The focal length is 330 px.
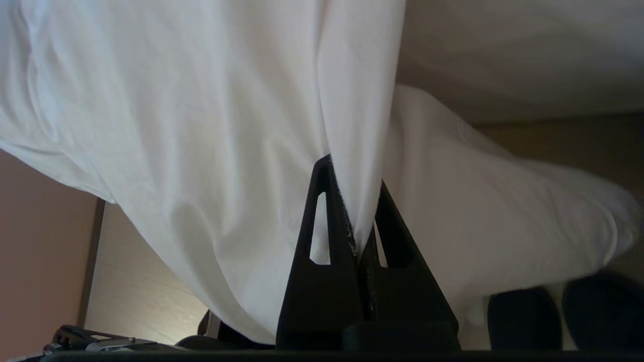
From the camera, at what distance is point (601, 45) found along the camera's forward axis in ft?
0.83

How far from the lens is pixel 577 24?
235 mm

